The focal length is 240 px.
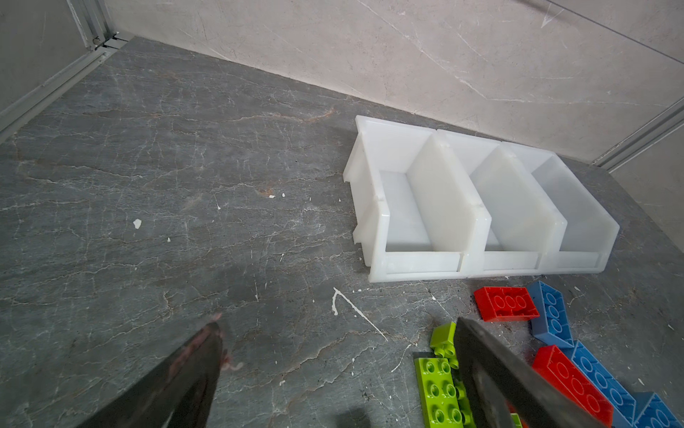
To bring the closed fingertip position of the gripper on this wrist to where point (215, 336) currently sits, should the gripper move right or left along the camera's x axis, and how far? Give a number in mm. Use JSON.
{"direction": "left", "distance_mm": 47}

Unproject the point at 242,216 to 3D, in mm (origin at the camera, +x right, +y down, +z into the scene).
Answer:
(-110, 14, 266)

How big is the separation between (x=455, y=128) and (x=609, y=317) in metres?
0.381

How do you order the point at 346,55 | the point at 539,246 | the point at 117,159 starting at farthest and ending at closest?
1. the point at 346,55
2. the point at 539,246
3. the point at 117,159

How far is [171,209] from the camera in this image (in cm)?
24.8

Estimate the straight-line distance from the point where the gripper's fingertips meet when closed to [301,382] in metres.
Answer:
0.137

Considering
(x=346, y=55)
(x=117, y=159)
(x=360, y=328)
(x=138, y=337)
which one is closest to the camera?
(x=138, y=337)

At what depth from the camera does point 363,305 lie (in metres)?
0.247

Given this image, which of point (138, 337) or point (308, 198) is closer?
point (138, 337)

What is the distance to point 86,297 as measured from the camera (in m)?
0.189

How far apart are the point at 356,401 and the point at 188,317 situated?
6.06 inches

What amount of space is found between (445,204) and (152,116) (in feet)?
1.274

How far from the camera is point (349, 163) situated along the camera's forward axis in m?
0.320

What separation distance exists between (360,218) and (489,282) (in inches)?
7.61

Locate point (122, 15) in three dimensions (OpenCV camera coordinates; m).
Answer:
(-0.376, -0.298, 0.408)

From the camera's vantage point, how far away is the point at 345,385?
0.666ft

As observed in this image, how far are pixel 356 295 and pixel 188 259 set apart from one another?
0.166m

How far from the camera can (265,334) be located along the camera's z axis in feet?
0.685

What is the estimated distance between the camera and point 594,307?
0.340 m

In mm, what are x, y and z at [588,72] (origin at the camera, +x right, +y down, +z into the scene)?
(518, -255, 502)

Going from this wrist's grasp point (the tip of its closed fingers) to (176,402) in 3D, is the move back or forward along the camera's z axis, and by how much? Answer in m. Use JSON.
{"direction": "back", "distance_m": 0.023}

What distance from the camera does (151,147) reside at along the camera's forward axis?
0.933ft

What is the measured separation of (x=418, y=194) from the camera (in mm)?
347

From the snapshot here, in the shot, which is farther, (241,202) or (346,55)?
(346,55)

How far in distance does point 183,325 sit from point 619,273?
0.628 meters

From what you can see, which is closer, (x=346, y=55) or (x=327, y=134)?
(x=327, y=134)

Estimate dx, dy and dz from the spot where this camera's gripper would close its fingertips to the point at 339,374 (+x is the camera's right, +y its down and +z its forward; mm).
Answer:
(-1, 87, 113)
